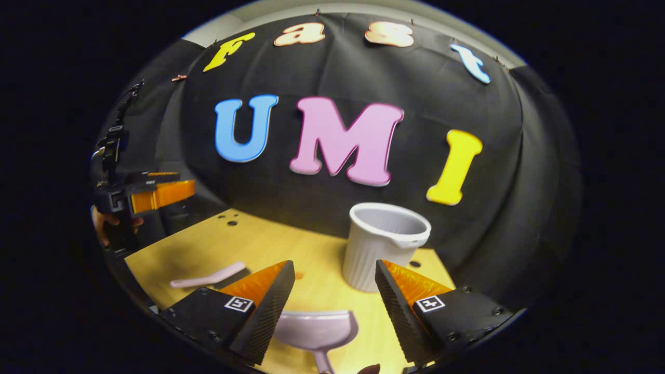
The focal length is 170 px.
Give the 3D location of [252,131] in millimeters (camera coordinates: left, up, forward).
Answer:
(324, 269, 568)

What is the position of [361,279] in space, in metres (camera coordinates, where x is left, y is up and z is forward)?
(-0.071, -0.257, 0.367)

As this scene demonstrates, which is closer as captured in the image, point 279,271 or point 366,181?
point 279,271

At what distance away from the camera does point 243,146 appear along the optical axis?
0.591 metres

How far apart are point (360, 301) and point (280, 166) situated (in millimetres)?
580

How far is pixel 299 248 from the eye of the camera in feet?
1.864

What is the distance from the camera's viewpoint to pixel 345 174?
56.8cm

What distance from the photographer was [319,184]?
603 mm

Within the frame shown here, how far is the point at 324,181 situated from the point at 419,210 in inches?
14.65

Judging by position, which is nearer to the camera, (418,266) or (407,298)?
(407,298)

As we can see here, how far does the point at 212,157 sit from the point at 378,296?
91.2 centimetres

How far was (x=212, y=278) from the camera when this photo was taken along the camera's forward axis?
0.863 ft

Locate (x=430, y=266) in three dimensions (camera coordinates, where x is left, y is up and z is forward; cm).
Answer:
(-35.3, -31.2, 47.3)

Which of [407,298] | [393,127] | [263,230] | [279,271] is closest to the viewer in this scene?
[407,298]

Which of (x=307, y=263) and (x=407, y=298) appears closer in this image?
(x=407, y=298)

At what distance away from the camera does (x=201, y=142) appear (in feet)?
1.981

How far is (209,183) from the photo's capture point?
2.239 feet

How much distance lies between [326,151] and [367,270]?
42.7 cm

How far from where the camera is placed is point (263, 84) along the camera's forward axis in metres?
0.503

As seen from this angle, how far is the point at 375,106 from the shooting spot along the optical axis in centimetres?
46.2

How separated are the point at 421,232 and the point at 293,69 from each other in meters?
0.742

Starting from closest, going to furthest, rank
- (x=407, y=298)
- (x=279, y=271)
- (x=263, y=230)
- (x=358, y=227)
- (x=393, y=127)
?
(x=407, y=298)
(x=279, y=271)
(x=358, y=227)
(x=393, y=127)
(x=263, y=230)

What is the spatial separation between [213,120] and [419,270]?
3.579 feet
